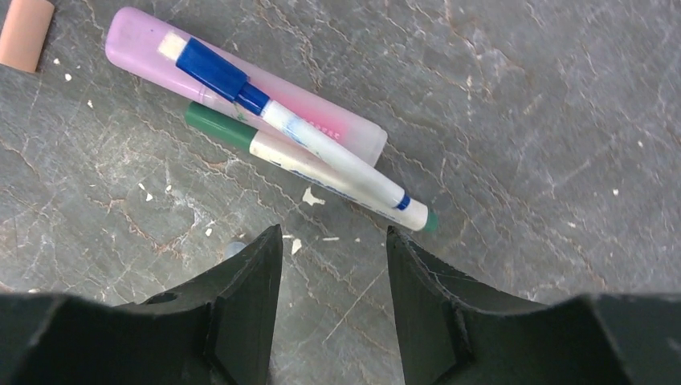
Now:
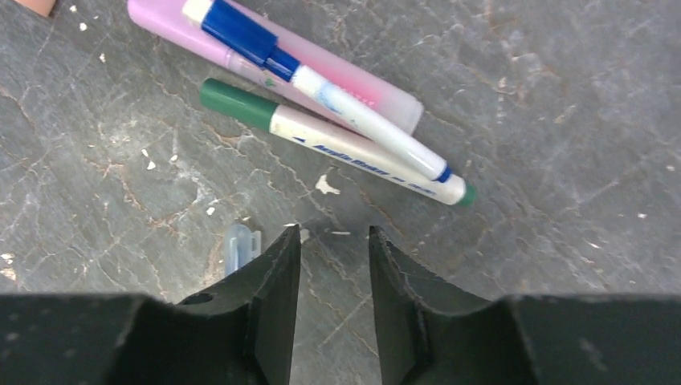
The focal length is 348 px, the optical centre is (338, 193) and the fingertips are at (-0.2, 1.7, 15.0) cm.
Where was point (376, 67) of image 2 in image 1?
[345, 82]
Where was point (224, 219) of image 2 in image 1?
[222, 238]
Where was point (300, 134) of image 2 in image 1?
[276, 159]
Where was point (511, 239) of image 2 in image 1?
[492, 227]
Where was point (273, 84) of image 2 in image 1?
[244, 119]
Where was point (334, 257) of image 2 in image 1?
[327, 261]
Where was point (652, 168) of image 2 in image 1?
[622, 145]
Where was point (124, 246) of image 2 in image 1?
[135, 272]
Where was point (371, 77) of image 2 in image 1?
[335, 107]
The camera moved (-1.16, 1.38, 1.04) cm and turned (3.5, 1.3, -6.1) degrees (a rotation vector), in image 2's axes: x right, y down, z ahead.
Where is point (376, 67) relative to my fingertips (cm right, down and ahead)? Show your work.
Same point in image 1: (345, 82)
Lens distortion: small
Without the rotation = (345, 82) rotated by (-3.5, -1.3, 6.1) degrees = (347, 106)
Disparity in y = 106 − 67 = 39 px
Pixels from centre = 106 − 193 = -87 px
Depth = (focal length × move down − pixels from centre × move ahead) / disparity = (348 × 1.38 − (-87) × 1.04) / 39 = (480.24 − (-90.48)) / 39 = 570.72 / 39 = 14.6 cm
Right of the camera = (x − centre x) × depth / focal length = (376 − 338) × 14.6 / 348 = 1.6 cm
Down from the camera = (y − centre y) × depth / focal length = (67 − 193) × 14.6 / 348 = -5.3 cm
Offset = (right, down, depth) − fingertips = (1.6, -5.3, 14.6) − (-0.2, 1.7, 15.0) = (1.8, -7.0, -0.4) cm
Between the fingers? no
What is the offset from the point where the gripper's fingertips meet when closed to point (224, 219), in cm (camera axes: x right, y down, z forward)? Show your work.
Same point in image 1: (222, 238)
Lens distortion: small
Without the rotation = (222, 238) rotated by (-3.5, -1.3, 6.1) degrees = (207, 247)
Disparity in y = 247 − 219 = 28 px
Pixels from centre = 247 − 193 = 54 px
Depth = (focal length × move down − pixels from centre × move ahead) / disparity = (348 × 1.38 − 54 × 1.04) / 28 = (480.24 − 56.16) / 28 = 424.08 / 28 = 15.1 cm
Right of the camera = (x − centre x) × depth / focal length = (224 − 338) × 15.1 / 348 = -4.9 cm
Down from the camera = (y − centre y) × depth / focal length = (219 − 193) × 15.1 / 348 = 1.1 cm
Offset = (right, down, depth) − fingertips = (-4.9, 1.1, 15.1) − (-0.2, 1.7, 15.0) = (-4.7, -0.6, 0.1) cm
Between the fingers? maybe
